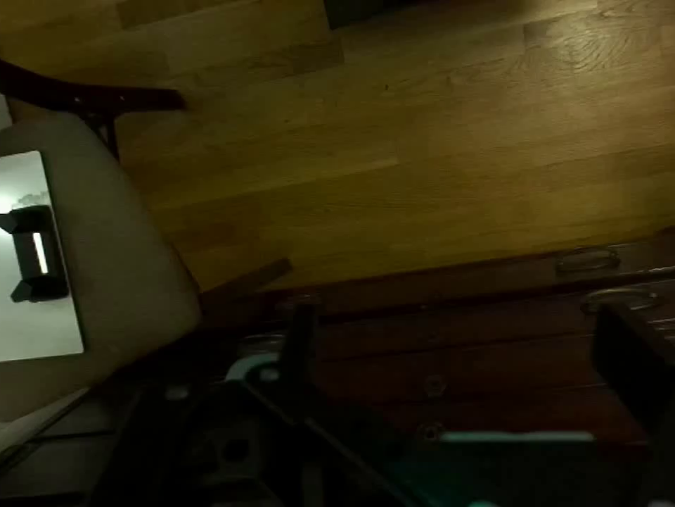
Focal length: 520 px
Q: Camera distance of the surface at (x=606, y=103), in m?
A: Approximately 1.027 m
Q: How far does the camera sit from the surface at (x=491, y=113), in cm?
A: Approximately 107.6 cm
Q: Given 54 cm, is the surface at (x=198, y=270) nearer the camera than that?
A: No
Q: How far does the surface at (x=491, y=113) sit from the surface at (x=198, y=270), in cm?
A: Approximately 78.4 cm
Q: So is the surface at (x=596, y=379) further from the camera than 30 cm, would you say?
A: Yes
